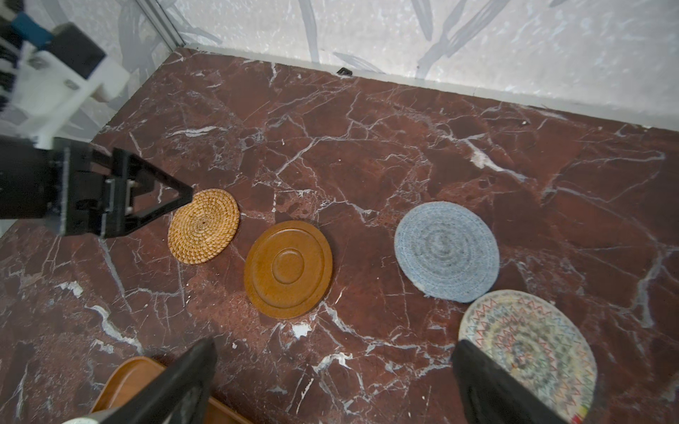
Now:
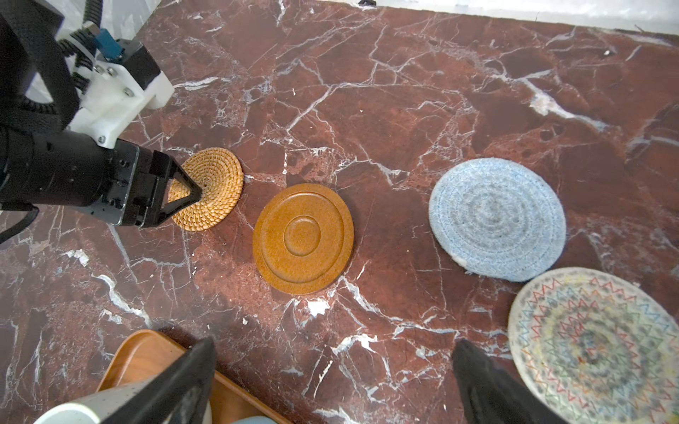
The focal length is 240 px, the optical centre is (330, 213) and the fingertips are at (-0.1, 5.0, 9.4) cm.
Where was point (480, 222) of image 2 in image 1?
[434, 253]
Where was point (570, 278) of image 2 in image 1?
[503, 299]
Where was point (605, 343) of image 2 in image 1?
[530, 351]
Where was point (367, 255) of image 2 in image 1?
[344, 282]
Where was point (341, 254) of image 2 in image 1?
[321, 282]
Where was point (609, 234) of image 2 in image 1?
[531, 262]
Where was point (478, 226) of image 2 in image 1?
[433, 257]
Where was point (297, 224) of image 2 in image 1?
[283, 256]
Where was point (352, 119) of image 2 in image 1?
[332, 166]
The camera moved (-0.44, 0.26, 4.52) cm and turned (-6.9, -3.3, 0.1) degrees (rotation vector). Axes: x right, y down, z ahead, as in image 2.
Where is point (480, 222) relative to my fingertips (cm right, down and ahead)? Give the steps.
In image 1: (434, 253)
Lens distortion: small
Corrected for the turn = (434, 253) rotated by (6.9, 3.3, -0.1) degrees = (449, 224)
Disparity in x = 449 - 480 = -31 px
Pixels from centre = 449 - 330 = 119 px
Depth = (focal length · move right - pixels from centre · move ahead) / disparity = (240 · (-0.44) - 119 · 4.52) / (-31) = (-105.6 - 537.88) / (-31) = -643.48 / (-31) = 20.8 cm
Right of the camera = (x - centre x) · depth / focal length = (480 - 330) · 20.8 / 240 = 13.0 cm
Down from the camera = (y - centre y) · depth / focal length = (222 - 213) · 20.8 / 240 = 0.8 cm
Offset = (right, down, depth) - fingertips = (13.0, 0.8, 20.8) - (-0.1, 5.0, 9.4) = (13.1, -4.2, 11.4) cm
Between the fingers? no
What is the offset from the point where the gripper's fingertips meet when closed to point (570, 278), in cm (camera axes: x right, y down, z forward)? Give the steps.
In image 1: (503, 299)
Lens distortion: small
Corrected for the turn = (503, 299) rotated by (6.9, 3.3, -0.1) degrees = (518, 270)
Disparity in x = 518 - 570 = -52 px
Pixels from centre = 518 - 330 = 188 px
Depth = (focal length · move right - pixels from centre · move ahead) / disparity = (240 · (-0.44) - 188 · 4.52) / (-52) = (-105.6 - 849.76) / (-52) = -955.36 / (-52) = 18.4 cm
Right of the camera ≈ 18.5 cm
Down from the camera ≈ 4.7 cm
Offset = (right, down, depth) - fingertips = (18.5, 4.7, 18.4) - (-0.1, 5.0, 9.4) = (18.6, -0.3, 9.0) cm
Between the fingers? no
